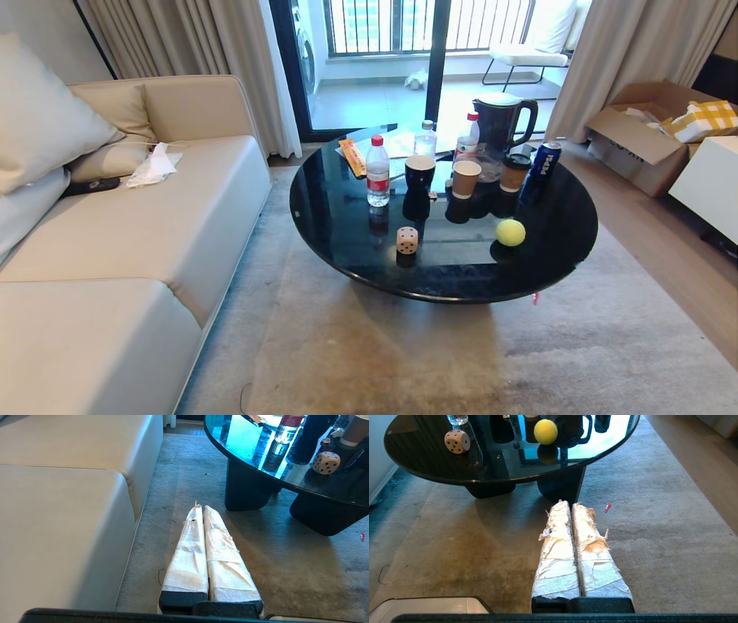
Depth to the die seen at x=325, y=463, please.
approximately 20.9 in
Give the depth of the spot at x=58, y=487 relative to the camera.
approximately 18.9 in
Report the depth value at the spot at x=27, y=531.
approximately 15.0 in
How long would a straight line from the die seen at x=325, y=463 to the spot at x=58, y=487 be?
approximately 29.2 in
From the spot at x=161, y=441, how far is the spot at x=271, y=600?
approximately 41.7 in
